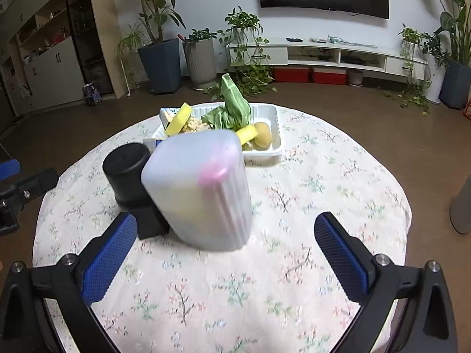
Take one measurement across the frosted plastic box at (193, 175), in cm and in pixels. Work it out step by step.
Physical span ≈ 14.7 cm
Edge pixels: (186, 133), (206, 250)
Span in the image = sqrt((206 - 186)^2 + (250 - 133)^2) = 119 px
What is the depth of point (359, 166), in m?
0.338
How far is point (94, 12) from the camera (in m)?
1.691
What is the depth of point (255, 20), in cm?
163.1
